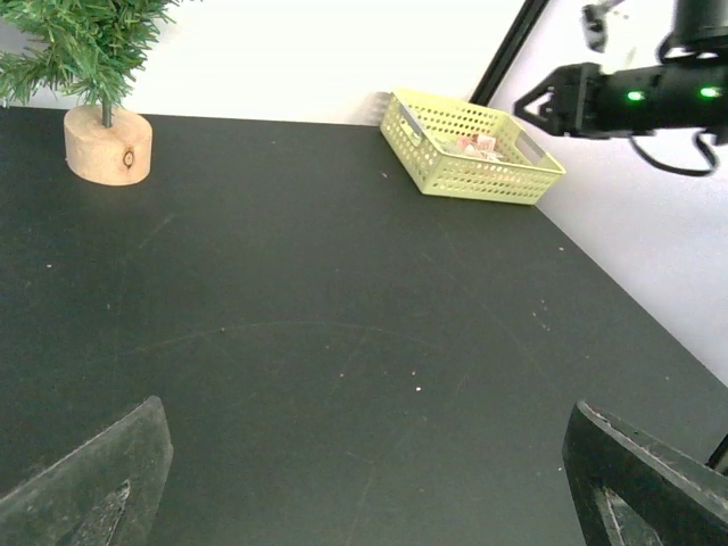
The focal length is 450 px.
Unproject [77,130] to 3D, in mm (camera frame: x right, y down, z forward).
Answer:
(-288, -146, 442)

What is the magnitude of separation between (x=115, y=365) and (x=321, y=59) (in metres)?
0.561

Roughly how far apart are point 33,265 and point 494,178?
64.4cm

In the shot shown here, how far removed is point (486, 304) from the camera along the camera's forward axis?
22.66 inches

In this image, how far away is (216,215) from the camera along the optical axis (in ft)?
1.647

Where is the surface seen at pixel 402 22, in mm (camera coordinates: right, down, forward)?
(61, -419, 729)

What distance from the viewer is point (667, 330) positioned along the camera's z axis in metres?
0.758

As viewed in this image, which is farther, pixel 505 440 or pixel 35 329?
pixel 505 440

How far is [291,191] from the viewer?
588 millimetres

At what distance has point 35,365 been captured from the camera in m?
0.322

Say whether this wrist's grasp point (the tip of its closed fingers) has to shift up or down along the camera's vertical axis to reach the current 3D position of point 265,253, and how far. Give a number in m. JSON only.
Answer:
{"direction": "up", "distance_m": 0.059}

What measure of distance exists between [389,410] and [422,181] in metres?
0.413

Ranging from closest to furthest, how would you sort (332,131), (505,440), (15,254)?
(15,254) → (505,440) → (332,131)

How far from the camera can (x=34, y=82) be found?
0.382 meters

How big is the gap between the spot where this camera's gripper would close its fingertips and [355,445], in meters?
0.298

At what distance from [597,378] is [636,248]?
0.336 meters

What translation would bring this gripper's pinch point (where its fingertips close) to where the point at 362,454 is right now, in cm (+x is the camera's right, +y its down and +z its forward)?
(-0.3, 11.5, 27.4)

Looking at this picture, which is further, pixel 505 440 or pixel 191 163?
pixel 191 163

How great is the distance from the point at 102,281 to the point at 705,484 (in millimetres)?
431

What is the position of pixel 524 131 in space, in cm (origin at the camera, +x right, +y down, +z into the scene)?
(32.1, -29.2, 89.2)

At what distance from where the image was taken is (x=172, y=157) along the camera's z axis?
54.4 centimetres

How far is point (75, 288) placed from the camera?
375mm

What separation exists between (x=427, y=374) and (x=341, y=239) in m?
0.200

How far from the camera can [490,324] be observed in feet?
1.807

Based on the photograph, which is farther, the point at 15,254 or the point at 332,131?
the point at 332,131

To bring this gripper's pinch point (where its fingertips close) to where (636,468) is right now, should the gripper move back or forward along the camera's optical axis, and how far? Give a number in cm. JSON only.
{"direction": "back", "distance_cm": 2.6}

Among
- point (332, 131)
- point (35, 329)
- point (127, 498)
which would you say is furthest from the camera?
point (332, 131)
